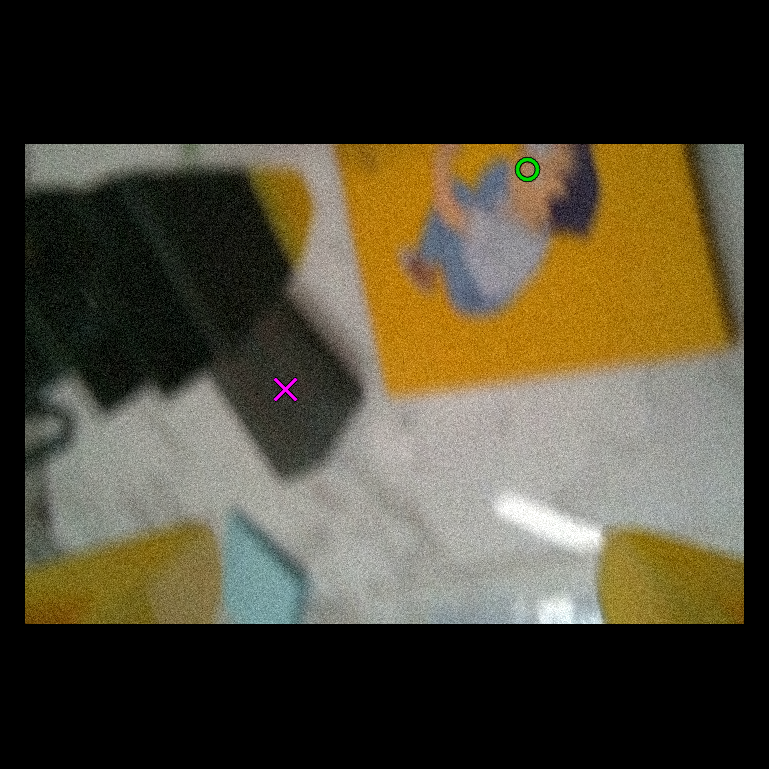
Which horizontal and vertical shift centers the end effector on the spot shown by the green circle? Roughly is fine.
0.04 m to the right and 0.03 m up

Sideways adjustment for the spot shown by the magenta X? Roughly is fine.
0.07 m to the left

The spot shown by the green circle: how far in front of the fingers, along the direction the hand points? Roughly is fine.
0.15 m

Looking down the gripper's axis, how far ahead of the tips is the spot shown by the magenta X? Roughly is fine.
0.19 m

